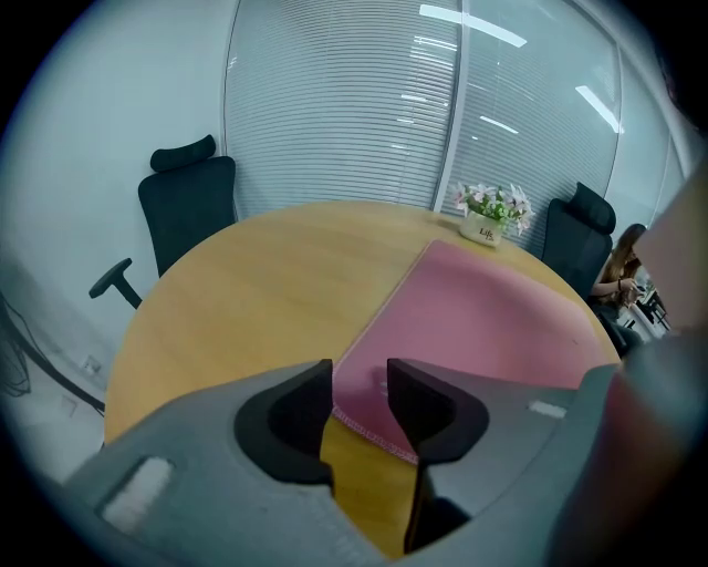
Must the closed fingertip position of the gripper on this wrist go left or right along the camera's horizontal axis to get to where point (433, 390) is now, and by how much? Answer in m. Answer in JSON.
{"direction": "right", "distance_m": 0.023}

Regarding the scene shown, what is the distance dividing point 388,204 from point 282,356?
2.290ft

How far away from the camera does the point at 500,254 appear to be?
0.376m

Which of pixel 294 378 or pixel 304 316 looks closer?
pixel 294 378

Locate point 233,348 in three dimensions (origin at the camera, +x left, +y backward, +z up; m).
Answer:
(0.117, -0.134, -0.065)

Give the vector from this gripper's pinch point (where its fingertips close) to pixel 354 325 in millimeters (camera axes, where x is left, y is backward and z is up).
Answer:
(9, -63, 7)

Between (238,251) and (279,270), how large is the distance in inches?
4.51

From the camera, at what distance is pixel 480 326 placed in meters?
0.177

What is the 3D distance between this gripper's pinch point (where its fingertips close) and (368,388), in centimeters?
3.4

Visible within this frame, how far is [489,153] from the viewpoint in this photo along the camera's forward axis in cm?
48.1

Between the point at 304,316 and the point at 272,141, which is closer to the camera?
the point at 304,316

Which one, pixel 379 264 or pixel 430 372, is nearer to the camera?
pixel 430 372

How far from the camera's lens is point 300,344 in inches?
5.83

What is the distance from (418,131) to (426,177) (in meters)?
0.197

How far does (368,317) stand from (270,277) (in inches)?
5.89

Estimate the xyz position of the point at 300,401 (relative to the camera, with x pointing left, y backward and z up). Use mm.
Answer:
(25, -65, -55)

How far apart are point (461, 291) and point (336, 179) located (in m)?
0.712

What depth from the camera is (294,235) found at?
13.40 inches

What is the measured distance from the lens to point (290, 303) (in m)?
0.188

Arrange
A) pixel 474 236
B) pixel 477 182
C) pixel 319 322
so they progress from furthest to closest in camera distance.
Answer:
pixel 477 182, pixel 474 236, pixel 319 322

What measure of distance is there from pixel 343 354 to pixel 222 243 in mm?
343

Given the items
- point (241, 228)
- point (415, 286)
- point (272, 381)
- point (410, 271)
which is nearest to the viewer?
point (272, 381)

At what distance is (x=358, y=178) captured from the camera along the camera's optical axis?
677 millimetres

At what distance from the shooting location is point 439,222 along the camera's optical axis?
21.07 inches

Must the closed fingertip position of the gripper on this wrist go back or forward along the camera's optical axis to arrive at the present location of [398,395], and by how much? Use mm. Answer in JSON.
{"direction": "back", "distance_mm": 33}

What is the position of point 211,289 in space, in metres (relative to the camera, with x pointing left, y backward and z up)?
(0.200, -0.191, -0.012)

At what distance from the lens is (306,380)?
0.072 meters
